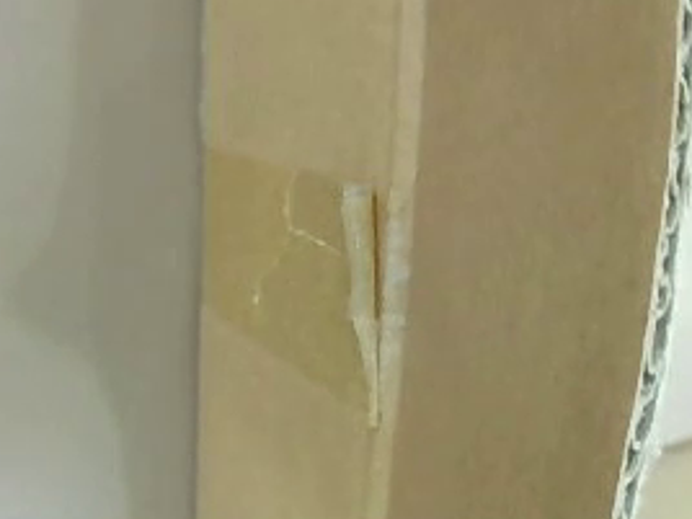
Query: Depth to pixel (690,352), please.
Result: 43 cm
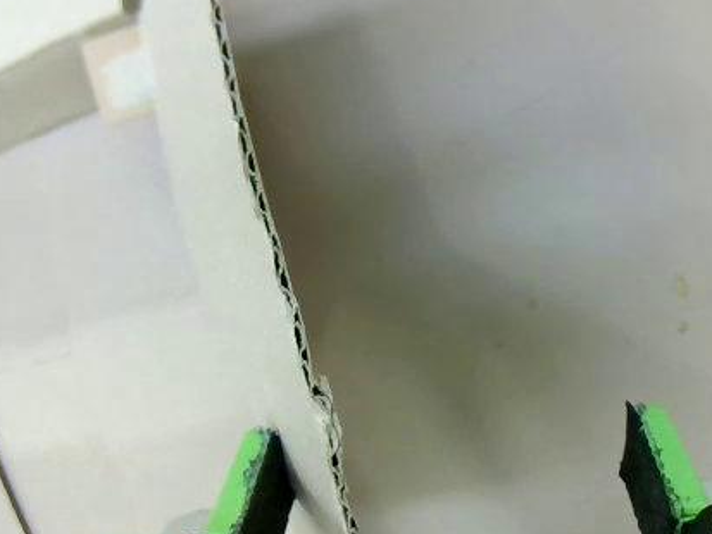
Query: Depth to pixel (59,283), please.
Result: 33 cm
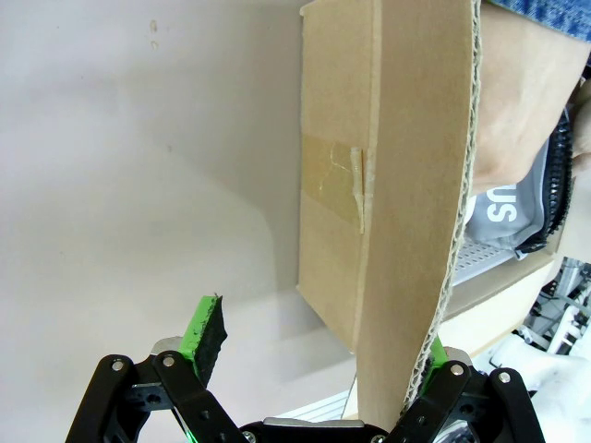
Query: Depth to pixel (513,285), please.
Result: 31 cm
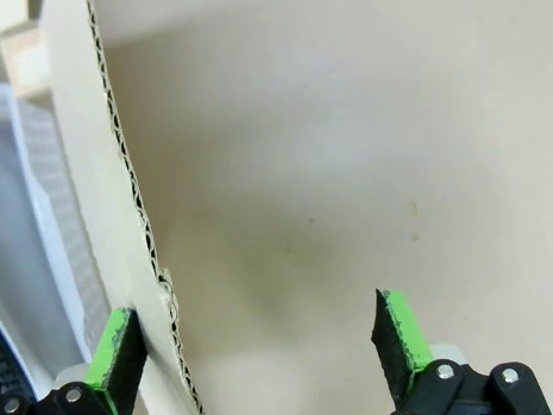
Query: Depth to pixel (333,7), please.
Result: 29 cm
